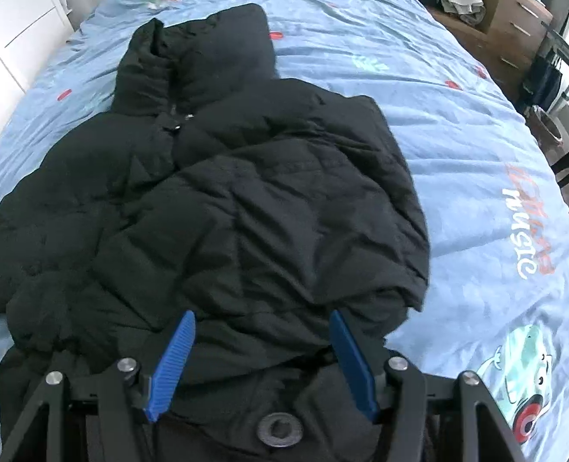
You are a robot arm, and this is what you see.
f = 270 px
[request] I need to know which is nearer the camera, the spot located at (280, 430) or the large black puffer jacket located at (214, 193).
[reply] Going with the spot located at (280, 430).
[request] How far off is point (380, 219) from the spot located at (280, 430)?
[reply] The distance is about 16.4 cm.
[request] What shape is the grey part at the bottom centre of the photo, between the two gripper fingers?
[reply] It is round, like a ring with a darker centre.
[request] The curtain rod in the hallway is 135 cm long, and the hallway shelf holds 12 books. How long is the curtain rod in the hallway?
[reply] 135 cm
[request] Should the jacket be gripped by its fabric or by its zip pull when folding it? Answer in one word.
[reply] Fabric
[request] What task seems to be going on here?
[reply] Folding a black jacket
